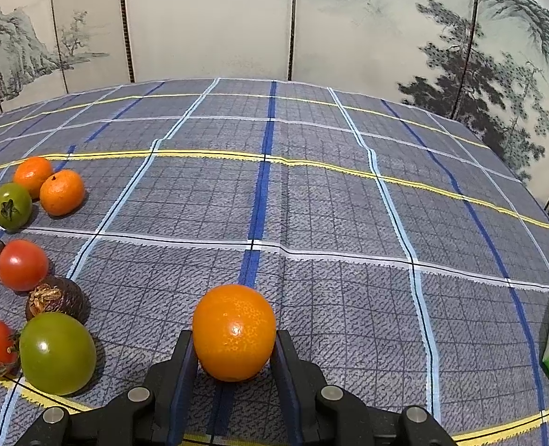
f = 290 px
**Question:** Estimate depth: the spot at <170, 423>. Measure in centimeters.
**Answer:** I'd say 5.7 cm.

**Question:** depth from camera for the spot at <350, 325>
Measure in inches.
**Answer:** The spot at <350, 325> sits about 5.3 in away.

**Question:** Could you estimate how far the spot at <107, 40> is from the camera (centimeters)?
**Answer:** Close to 71.2 cm.

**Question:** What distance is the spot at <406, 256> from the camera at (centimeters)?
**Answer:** The depth is 17.7 cm.

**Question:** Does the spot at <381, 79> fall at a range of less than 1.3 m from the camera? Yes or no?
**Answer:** Yes

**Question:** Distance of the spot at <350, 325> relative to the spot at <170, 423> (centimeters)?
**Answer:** approx 10.0 cm

